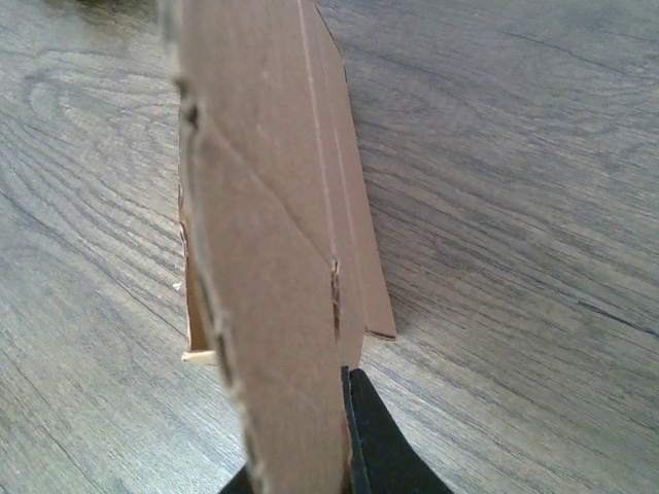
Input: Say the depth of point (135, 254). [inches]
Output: ~10.8 inches
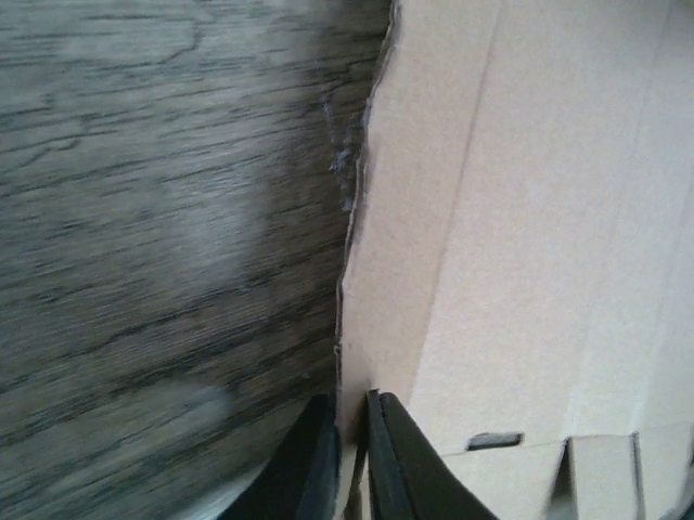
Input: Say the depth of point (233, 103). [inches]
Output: ~3.2 inches
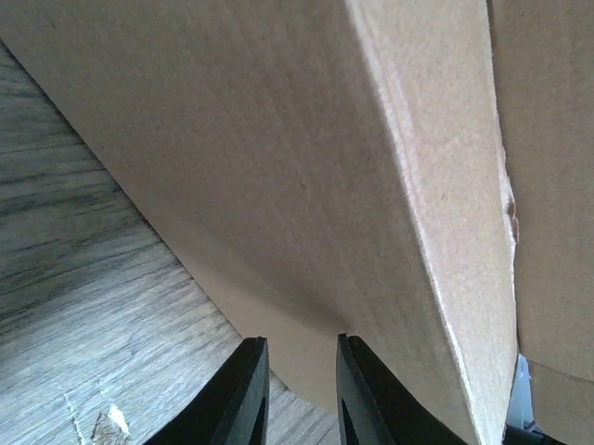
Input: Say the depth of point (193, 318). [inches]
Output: ~5.3 inches
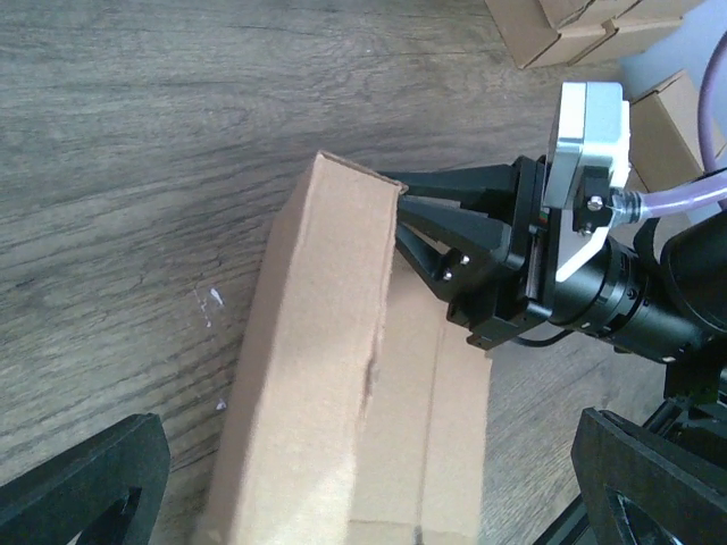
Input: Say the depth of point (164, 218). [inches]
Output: ~10.4 inches
